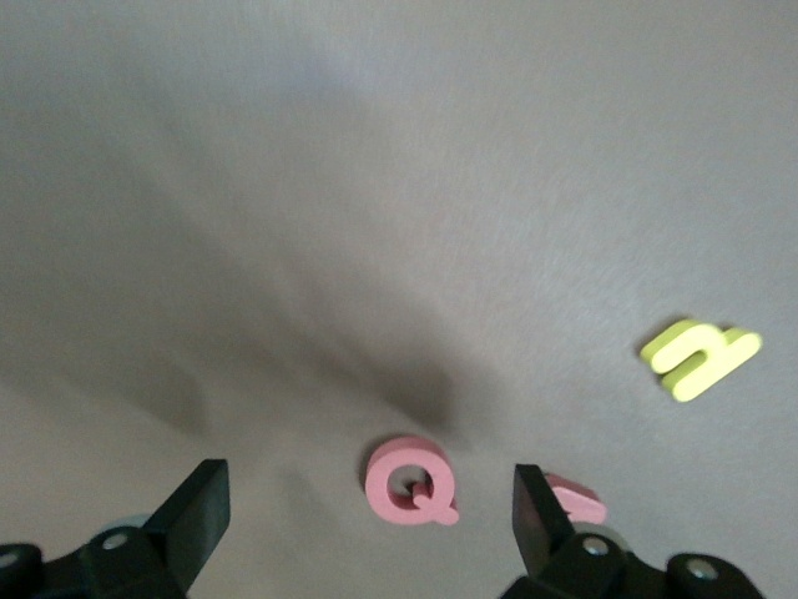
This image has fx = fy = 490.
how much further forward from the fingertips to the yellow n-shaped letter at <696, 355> 0.4 in
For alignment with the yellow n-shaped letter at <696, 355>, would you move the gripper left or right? Right
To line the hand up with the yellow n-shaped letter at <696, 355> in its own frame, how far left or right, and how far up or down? Right by 4.5 in, up by 1.7 in
